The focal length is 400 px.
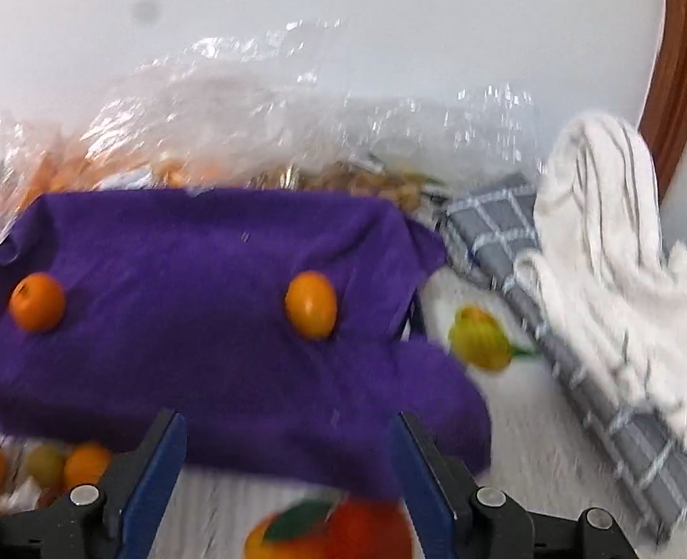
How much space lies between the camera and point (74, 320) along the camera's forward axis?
0.229 meters

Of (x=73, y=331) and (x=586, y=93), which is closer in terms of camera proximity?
(x=73, y=331)

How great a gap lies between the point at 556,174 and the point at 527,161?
31mm

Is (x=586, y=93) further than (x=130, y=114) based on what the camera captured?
Yes

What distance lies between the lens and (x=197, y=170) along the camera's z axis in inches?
12.54

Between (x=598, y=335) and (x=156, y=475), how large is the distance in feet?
0.875

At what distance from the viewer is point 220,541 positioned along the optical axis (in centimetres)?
15.2

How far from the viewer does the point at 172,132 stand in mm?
336

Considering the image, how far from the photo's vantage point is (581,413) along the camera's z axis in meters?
0.225

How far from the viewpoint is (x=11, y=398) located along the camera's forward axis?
14.9 cm

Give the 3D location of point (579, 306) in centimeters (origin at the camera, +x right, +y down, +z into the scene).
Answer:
(16.6, 1.5, 24.1)

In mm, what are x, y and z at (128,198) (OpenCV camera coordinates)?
(-181, -74, 299)

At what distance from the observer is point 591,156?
259 millimetres

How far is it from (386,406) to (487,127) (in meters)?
0.237

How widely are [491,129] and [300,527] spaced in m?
0.317

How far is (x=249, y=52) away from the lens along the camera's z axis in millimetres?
311

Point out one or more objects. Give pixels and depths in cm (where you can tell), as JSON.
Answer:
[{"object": "orange fruit", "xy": [36, 302], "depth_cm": 20.2}, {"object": "white towel", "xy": [621, 252], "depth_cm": 22.9}, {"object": "purple cloth", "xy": [177, 278], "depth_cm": 27.2}, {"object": "grey checked towel", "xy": [622, 444]}]

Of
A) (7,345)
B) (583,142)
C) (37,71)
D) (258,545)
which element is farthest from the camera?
(37,71)
